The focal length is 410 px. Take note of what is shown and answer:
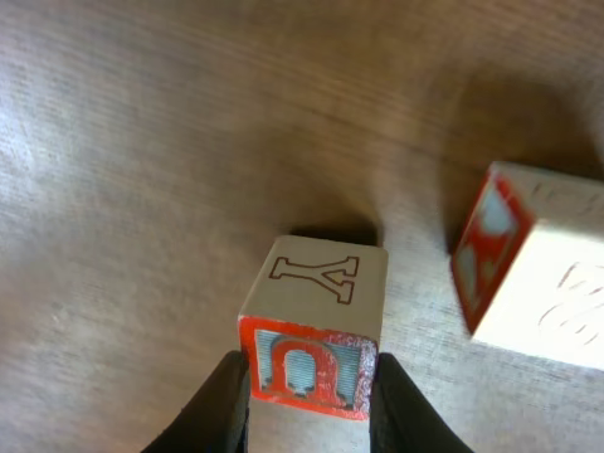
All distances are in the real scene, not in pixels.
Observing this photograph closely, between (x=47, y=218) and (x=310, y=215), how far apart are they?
0.08m

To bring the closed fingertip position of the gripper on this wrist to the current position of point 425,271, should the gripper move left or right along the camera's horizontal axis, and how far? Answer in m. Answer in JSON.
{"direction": "right", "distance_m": 0.033}

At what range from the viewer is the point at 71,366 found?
158 millimetres

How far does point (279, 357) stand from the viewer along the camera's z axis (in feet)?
0.30

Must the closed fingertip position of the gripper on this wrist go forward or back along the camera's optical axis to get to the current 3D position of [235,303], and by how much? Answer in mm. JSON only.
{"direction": "forward", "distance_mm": 34}

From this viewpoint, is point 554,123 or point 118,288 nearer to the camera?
point 554,123

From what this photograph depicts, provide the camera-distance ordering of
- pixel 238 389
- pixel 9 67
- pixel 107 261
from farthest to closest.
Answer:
pixel 107 261 > pixel 9 67 > pixel 238 389

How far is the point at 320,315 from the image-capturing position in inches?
3.48

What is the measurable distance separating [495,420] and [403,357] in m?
0.04

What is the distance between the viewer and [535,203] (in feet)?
0.25

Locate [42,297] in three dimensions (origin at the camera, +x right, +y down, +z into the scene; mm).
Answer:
(-89, 24, 140)

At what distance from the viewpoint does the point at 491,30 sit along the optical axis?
3.18 inches

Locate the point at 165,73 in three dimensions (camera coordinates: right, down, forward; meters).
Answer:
(-0.032, -0.036, 0.095)

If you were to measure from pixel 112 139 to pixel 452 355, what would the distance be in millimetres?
117

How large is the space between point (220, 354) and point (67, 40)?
4.05 inches

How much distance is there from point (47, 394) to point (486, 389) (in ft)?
0.56

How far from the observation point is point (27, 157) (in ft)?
0.37

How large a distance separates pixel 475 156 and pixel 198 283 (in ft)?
0.28

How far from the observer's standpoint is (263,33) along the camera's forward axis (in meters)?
0.09

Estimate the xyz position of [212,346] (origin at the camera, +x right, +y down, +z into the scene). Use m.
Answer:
(-0.031, 0.041, 0.141)

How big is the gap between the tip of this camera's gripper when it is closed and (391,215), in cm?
4.4

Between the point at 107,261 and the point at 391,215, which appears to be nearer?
the point at 391,215

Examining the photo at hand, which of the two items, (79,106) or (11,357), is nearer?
(79,106)

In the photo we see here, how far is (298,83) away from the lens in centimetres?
9.2

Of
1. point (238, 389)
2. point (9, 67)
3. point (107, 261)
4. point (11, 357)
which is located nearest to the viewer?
point (238, 389)

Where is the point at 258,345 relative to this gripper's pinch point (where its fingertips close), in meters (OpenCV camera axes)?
(-0.011, -0.008, -0.003)

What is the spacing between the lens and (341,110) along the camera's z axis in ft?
0.31
